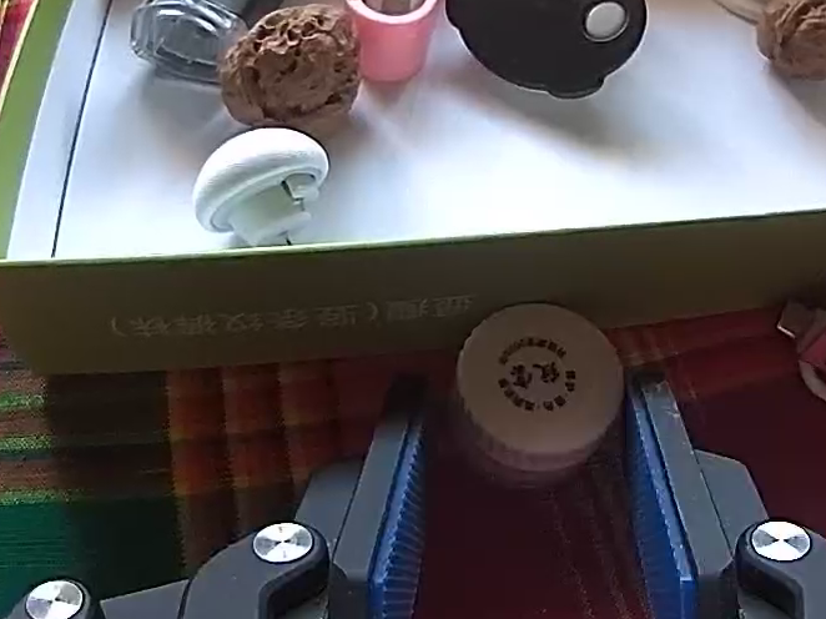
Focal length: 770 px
Q: The black disc vs the small round beige jar: which one is larger in actual size?
Options: the small round beige jar | the black disc
A: the black disc
Q: To get to the green cardboard box at (x=399, y=282), does the white plug need to travel up or down in the frame?
Options: up | down
A: down
Q: With the wrist camera held in place, toward which side should the small round beige jar be moved to centre it horizontally in the image?
Options: right | left
A: left
Q: in the photo, does the small round beige jar have to go down or up to get to the black disc?
Options: up | down
A: up
Q: Which way in the image, up or down, should the robot move the pink clip to put it at the white plug?
Options: down | up
A: down
Q: Does the green cardboard box at (x=399, y=282) lie closer to the camera than the black disc, or farther from it?
Options: farther | closer
A: closer
